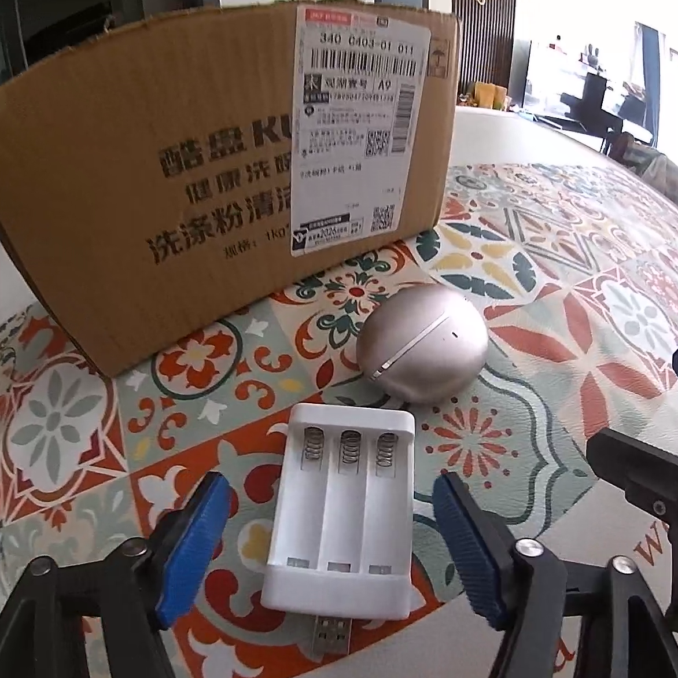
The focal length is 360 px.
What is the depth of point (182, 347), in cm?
17.6
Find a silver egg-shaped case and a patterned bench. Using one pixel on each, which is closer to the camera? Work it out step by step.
Silver egg-shaped case: at (423, 350), depth ≈ 13.4 cm
Patterned bench: at (595, 317), depth ≈ 18.0 cm
Compare the depths: 13.4 < 18.0
Closer: silver egg-shaped case
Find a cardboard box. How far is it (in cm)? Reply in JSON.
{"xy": [196, 184], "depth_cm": 11.9}
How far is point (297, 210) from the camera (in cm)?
15.7
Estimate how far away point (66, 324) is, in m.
0.126
